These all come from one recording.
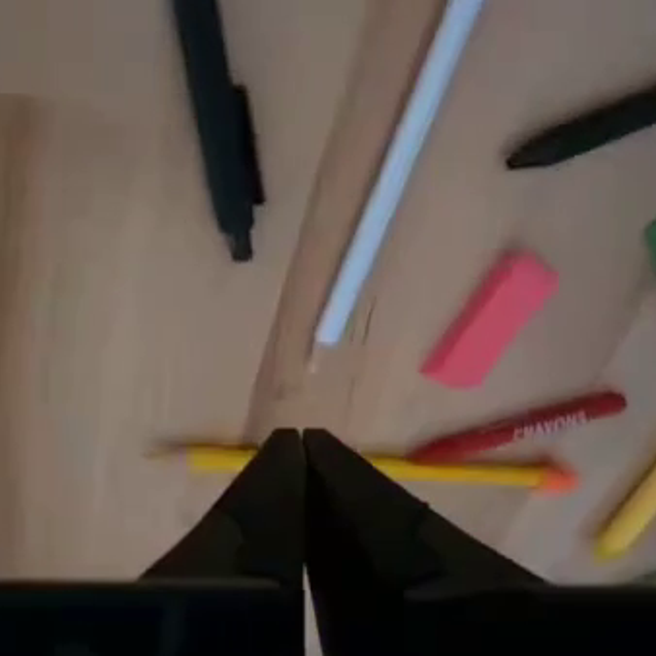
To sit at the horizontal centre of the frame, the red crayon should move left.
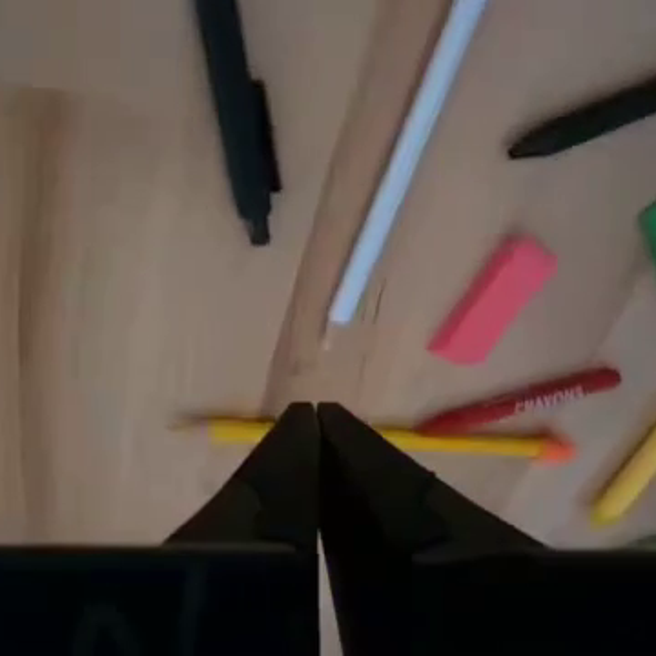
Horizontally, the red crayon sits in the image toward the right.
